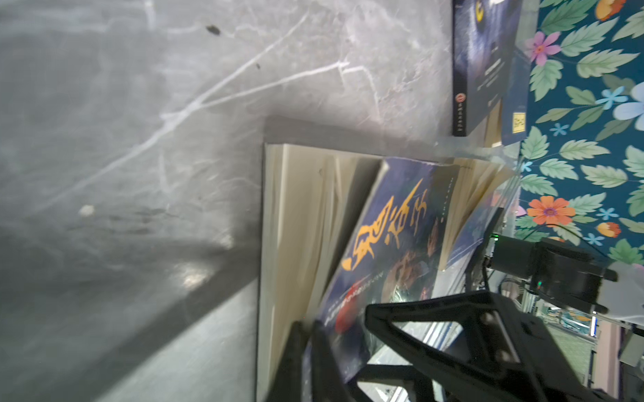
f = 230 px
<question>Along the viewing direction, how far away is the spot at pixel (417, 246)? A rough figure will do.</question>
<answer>It's about 0.20 meters away.</answer>
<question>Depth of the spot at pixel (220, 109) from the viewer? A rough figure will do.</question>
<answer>About 0.09 meters.</answer>
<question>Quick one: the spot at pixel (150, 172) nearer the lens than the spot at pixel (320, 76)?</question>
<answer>Yep</answer>
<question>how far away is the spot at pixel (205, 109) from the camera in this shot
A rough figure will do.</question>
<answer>It's 0.08 meters away.</answer>
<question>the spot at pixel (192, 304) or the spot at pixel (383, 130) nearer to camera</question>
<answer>The nearer one is the spot at pixel (192, 304).</answer>
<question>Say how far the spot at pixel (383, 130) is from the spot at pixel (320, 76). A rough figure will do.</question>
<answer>About 0.07 meters apart.</answer>
